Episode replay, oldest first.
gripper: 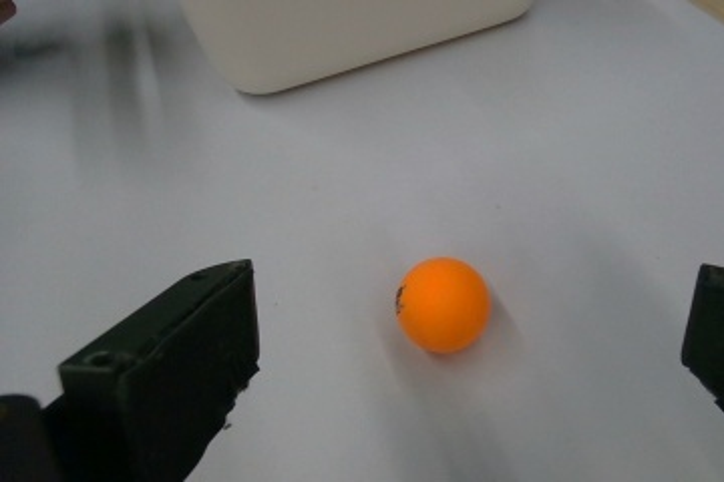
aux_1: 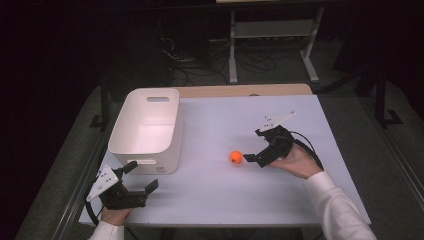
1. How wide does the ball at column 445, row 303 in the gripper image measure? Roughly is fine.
4cm
